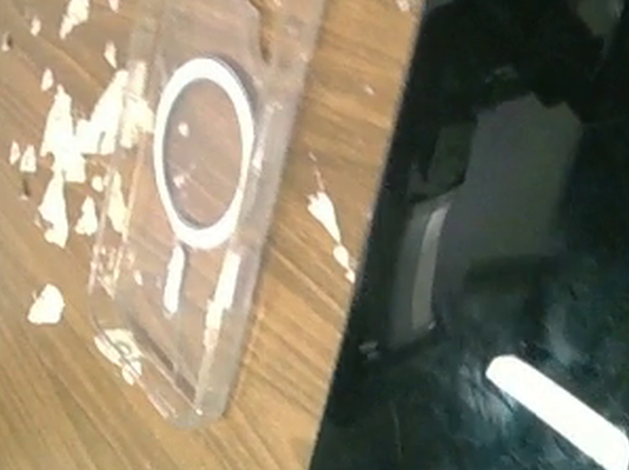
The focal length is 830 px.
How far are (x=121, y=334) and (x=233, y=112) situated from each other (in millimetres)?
98

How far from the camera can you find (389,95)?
18.6 centimetres

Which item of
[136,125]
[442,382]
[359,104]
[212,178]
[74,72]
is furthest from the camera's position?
[74,72]

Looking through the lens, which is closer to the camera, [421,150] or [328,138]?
[421,150]

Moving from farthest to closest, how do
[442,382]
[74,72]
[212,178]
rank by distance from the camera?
[74,72]
[212,178]
[442,382]

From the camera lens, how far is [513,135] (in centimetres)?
15.0

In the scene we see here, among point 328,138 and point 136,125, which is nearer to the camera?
point 328,138

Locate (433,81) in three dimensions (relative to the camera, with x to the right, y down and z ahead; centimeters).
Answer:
(2.3, -3.1, 16.3)

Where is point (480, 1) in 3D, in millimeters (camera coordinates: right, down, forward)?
(31, -44, 153)

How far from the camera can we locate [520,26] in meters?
0.147

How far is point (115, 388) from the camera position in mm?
292

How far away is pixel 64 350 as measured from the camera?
1.061 feet

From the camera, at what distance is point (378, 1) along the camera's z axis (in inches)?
7.35

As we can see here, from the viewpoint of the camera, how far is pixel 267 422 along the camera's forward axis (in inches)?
8.84

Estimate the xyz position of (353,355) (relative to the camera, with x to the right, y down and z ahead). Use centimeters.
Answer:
(0.8, 2.6, 18.5)

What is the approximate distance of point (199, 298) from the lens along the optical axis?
0.247m

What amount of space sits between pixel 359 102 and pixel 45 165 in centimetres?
18.6

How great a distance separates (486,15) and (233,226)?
101mm

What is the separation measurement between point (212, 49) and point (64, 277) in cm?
13.0

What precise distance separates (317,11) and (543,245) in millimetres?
89

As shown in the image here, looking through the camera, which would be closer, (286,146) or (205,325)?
(286,146)

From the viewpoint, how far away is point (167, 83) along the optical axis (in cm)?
25.5

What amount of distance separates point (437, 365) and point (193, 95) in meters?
0.121
